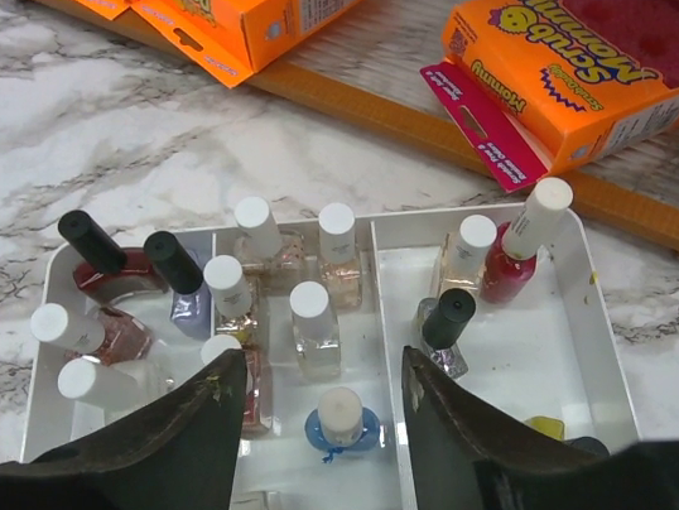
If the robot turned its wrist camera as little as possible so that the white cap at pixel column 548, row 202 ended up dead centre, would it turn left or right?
right
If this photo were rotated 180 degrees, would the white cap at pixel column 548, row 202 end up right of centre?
no
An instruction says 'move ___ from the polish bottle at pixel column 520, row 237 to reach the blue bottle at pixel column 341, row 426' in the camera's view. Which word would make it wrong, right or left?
right
